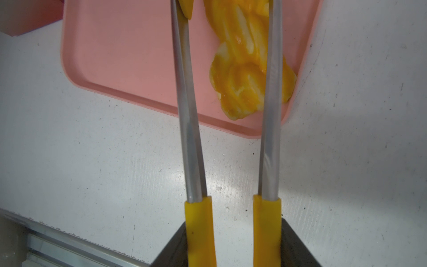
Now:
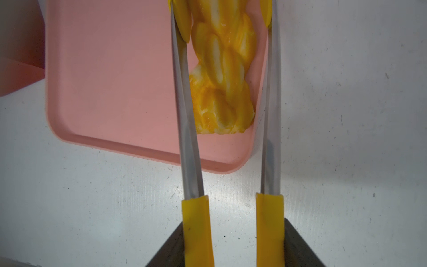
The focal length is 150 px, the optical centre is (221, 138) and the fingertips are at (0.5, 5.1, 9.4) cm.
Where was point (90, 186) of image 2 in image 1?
[103, 142]
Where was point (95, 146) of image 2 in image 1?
[112, 95]
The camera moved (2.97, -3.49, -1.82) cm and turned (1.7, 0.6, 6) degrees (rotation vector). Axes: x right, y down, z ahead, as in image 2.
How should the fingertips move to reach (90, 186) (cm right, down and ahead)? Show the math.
Match in image 1: (103, 142)
Lens distortion: small, but non-square pixels can throw off triangulation
Depth ≈ 20.1 cm
Right of the camera ≈ -17.7 cm
Down from the camera ≈ 6.1 cm
Offset = (right, down, depth) − fingertips = (-17.7, 6.1, 20.1) − (0.5, 5.1, 9.4) = (-18.2, 1.0, 10.7) cm
If I closed now, would that point be between the fingertips? no
